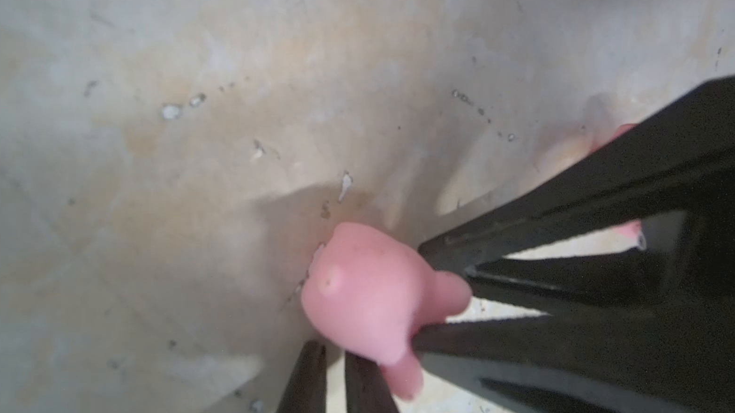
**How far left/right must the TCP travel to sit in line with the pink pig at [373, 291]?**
The lateral move that lines the hand up with the pink pig at [373, 291] is 12 mm to the right.

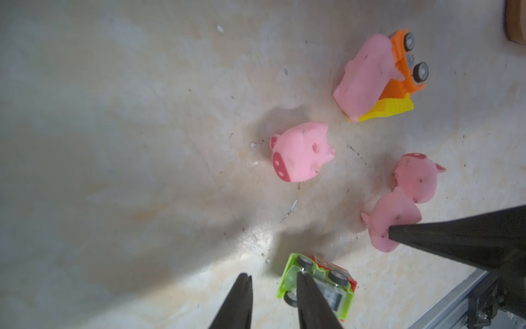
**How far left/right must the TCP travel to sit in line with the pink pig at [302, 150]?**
The lateral move that lines the hand up with the pink pig at [302, 150] is 20 mm to the right.

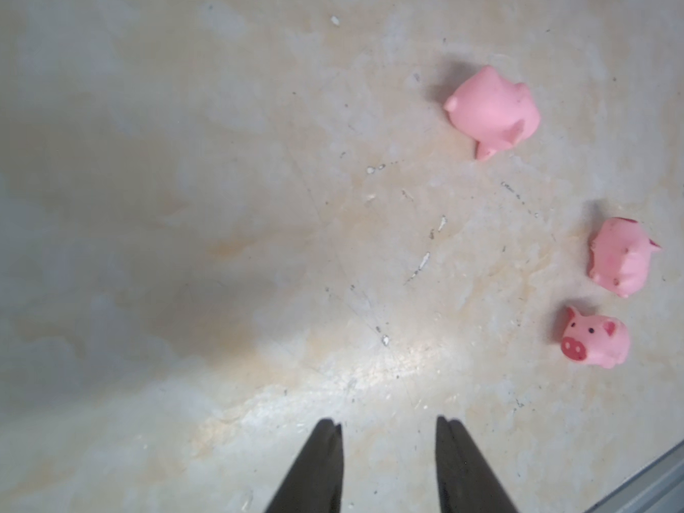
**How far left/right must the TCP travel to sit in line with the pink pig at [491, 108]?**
The lateral move that lines the hand up with the pink pig at [491, 108] is 54 mm to the right.

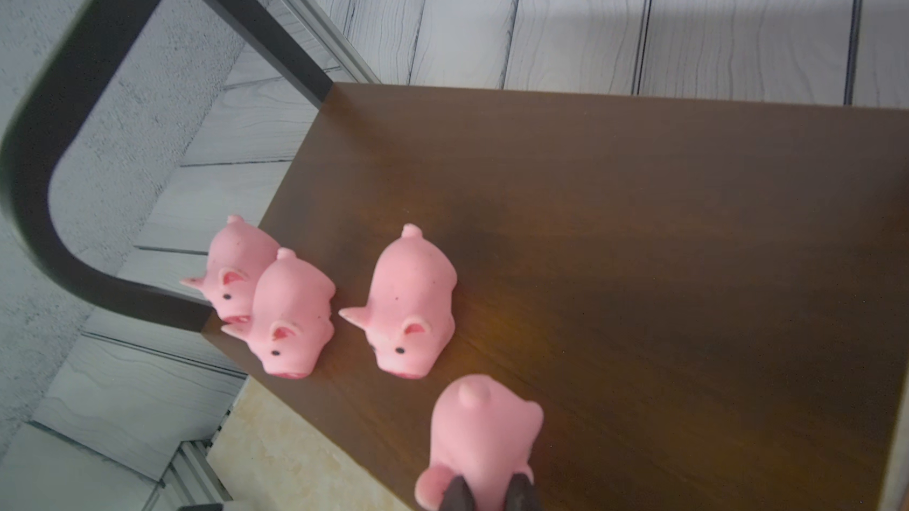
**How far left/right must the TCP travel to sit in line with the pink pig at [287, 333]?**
The lateral move that lines the hand up with the pink pig at [287, 333] is 87 mm to the left.

